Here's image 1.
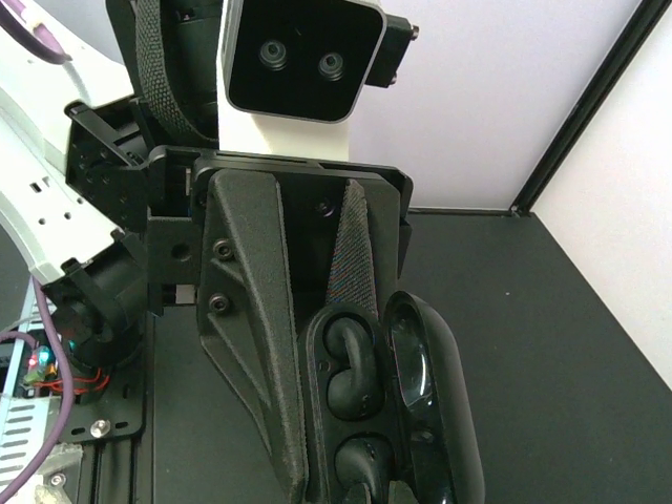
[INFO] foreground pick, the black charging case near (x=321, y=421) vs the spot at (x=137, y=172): black charging case near (x=321, y=421)
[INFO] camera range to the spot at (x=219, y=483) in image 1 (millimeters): 427
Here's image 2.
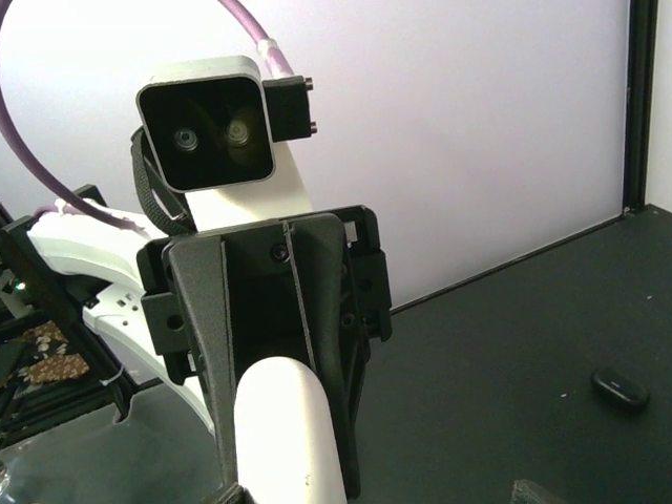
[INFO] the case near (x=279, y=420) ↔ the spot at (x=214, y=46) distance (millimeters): 585
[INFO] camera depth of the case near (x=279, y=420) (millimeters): 117
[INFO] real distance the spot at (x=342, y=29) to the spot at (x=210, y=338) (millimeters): 576
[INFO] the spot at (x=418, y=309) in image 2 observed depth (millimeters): 766
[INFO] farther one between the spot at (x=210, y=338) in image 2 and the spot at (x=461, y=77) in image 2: spot at (x=461, y=77) in image 2
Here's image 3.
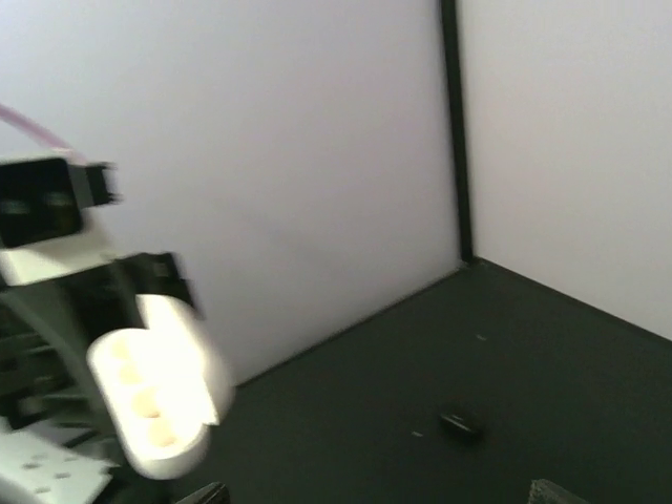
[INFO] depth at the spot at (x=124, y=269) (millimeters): 240
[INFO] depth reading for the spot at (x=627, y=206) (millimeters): 662
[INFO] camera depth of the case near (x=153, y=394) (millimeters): 167
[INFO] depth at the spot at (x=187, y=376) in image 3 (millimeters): 160
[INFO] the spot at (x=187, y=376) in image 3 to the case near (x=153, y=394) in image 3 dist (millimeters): 18
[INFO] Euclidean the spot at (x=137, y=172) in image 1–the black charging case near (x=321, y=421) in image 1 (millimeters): 183
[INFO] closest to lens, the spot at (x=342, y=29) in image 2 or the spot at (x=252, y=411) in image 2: spot at (x=252, y=411) in image 2
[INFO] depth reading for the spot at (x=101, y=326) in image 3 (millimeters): 236
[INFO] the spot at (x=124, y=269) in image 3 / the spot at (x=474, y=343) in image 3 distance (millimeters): 641
